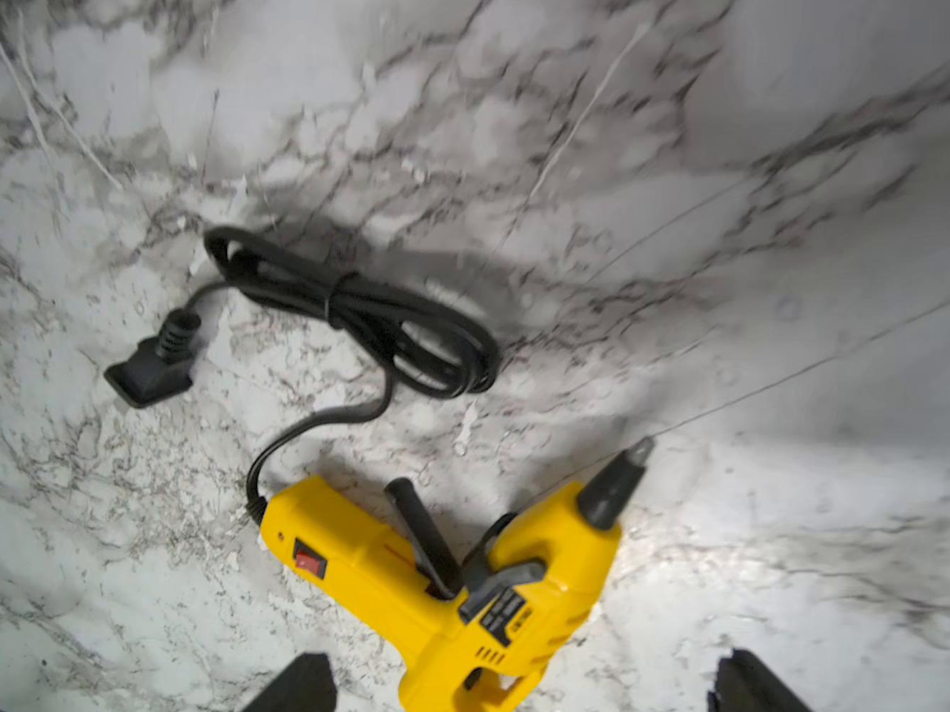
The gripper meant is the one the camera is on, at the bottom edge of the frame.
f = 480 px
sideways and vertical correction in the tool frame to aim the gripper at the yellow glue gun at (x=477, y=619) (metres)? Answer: The gripper should go 0.016 m to the left and 0.033 m down.
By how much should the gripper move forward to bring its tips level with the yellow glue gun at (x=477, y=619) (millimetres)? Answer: 45 mm more.
